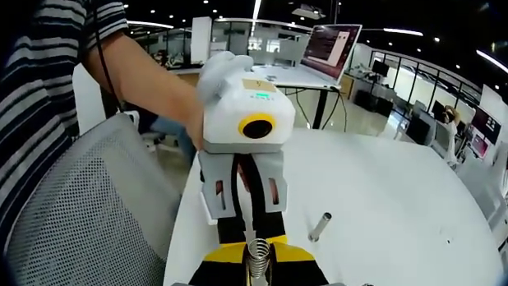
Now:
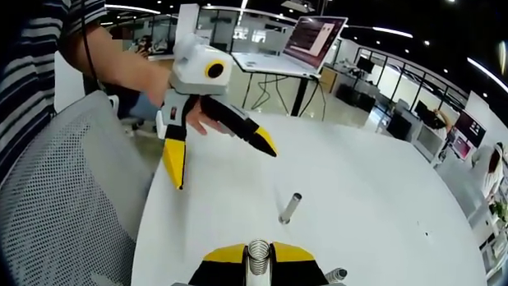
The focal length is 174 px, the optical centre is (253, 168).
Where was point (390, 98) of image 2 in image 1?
[407, 100]
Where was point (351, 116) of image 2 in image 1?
[370, 122]
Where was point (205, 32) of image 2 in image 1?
[220, 45]
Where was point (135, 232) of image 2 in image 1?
[164, 251]
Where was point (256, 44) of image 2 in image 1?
[271, 54]
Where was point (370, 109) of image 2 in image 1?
[388, 113]
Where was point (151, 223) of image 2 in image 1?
[181, 243]
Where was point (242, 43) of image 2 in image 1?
[257, 53]
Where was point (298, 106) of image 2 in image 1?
[320, 118]
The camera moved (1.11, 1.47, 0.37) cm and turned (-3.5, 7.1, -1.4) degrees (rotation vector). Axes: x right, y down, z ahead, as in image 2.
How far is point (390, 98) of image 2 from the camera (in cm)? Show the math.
In image 1: (407, 100)
Lens distortion: too large to triangulate
Depth by eye: about 366.8 cm
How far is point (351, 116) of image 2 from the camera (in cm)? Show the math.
In image 1: (370, 122)
Lens distortion: too large to triangulate
Depth by eye: about 333.6 cm
